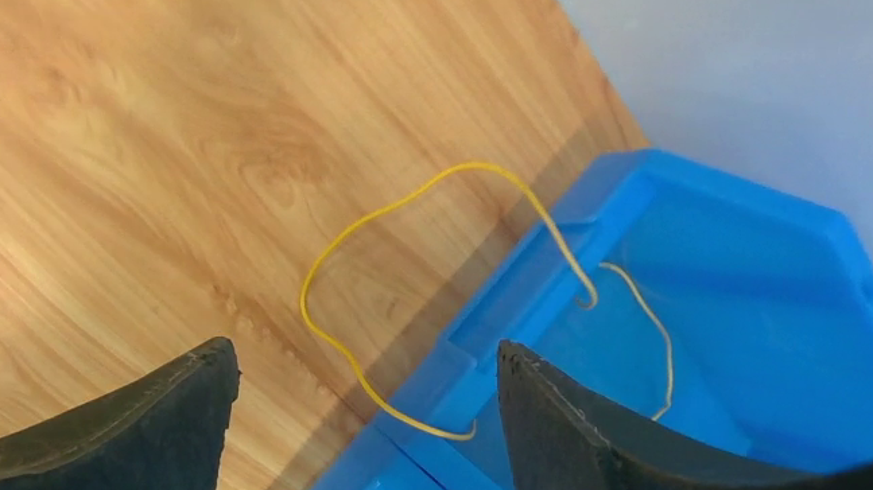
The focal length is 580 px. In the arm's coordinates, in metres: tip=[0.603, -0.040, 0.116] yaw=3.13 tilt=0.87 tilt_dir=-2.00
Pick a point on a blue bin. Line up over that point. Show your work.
Blue bin: at (804, 389)
Going straight down, the gripper lands at: (276, 310)
Gap right in the picture ≈ 0.224 m
Gap up in the picture ≈ -0.042 m
Picture right, in the arm's axes = (cos(yaw), sin(yaw)) = (cos(3.13), sin(3.13)) = (-1.000, 0.012)
Picture up, in the arm's axes = (-sin(yaw), cos(yaw)) = (-0.012, -1.000)
Move = gap right × picture right + gap up × picture up = 0.224 × (-1.000, 0.012) + (-0.042) × (-0.012, -1.000) = (-0.223, 0.045) m
Goal = tip + move = (0.603, -0.040) + (-0.223, 0.045) = (0.380, 0.005) m
Length of the move = √((-0.223)² + 0.045²) = 0.227 m
Lined up before the move (within 0.02 m)? 0.227 ≥ 0.02, so no
